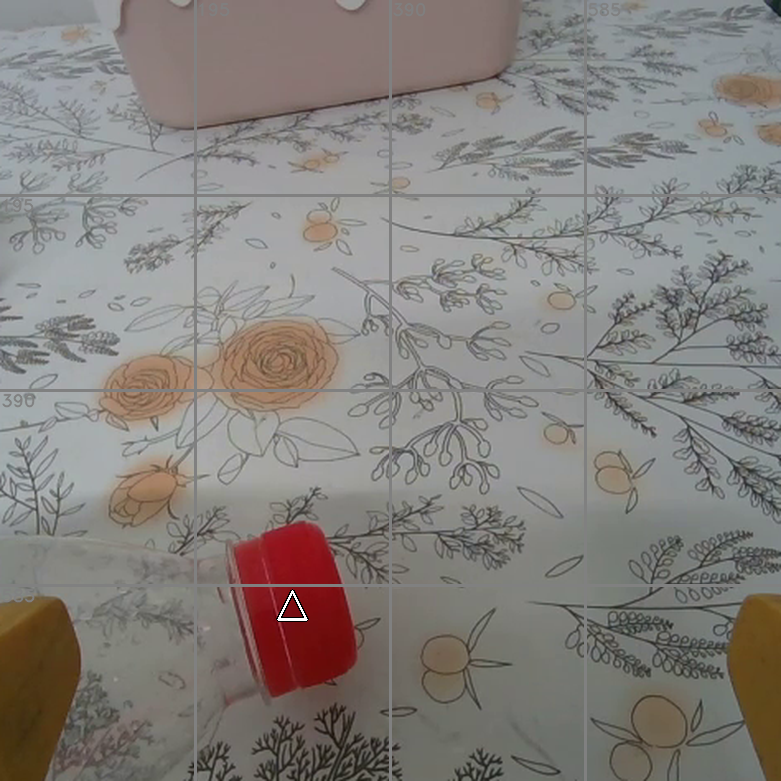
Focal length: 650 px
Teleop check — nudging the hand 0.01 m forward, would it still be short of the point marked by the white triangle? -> Yes.
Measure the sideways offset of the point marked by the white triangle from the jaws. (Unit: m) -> 0.02 to the left
